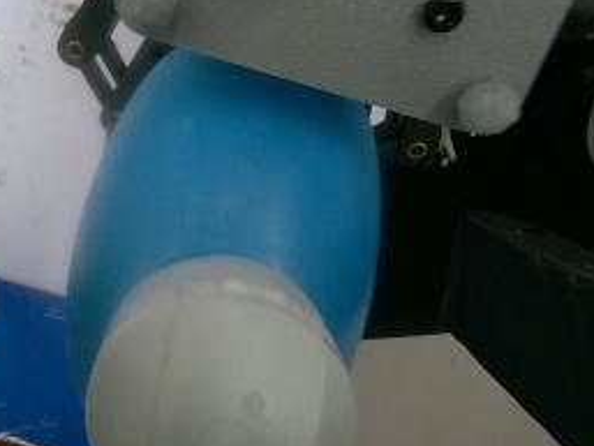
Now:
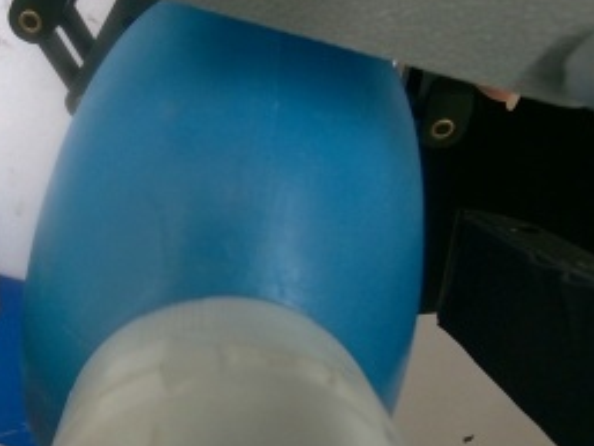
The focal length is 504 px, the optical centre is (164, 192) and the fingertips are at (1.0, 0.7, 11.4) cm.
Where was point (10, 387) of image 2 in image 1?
[25, 384]
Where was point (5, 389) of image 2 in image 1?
[21, 386]
